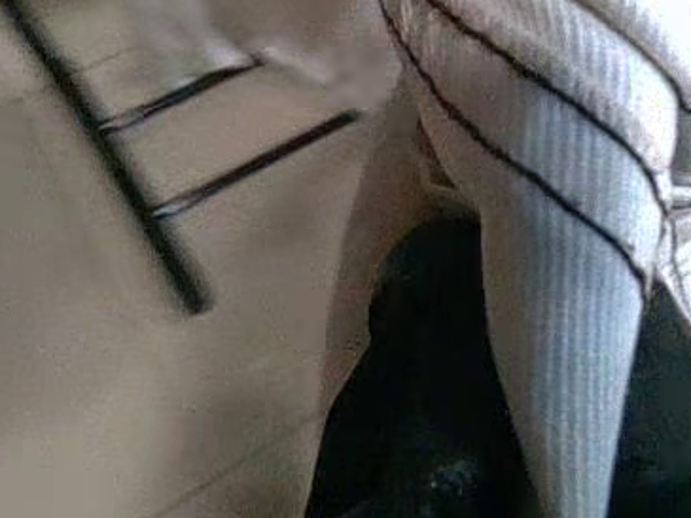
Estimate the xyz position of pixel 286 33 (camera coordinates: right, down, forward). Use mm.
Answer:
(-67, -261, 892)

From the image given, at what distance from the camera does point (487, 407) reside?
5.8cm

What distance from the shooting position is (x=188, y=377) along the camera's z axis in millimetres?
860

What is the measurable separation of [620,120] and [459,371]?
0.023 meters

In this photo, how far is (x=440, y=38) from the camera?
6.0 centimetres

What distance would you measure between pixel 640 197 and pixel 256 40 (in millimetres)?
923

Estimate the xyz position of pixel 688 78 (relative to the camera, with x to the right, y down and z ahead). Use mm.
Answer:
(27, -14, 57)

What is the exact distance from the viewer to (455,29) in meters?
0.059

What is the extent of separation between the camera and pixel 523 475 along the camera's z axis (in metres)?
0.058

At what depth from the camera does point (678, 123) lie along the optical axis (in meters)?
0.061

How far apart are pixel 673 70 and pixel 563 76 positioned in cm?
1.0

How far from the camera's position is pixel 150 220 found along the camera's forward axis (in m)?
0.895

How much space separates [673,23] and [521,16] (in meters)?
0.012

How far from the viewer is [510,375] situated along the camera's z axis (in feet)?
0.192

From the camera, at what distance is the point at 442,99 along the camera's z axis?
6.1 cm

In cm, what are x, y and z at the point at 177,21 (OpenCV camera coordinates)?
(-18.4, -26.2, 86.3)
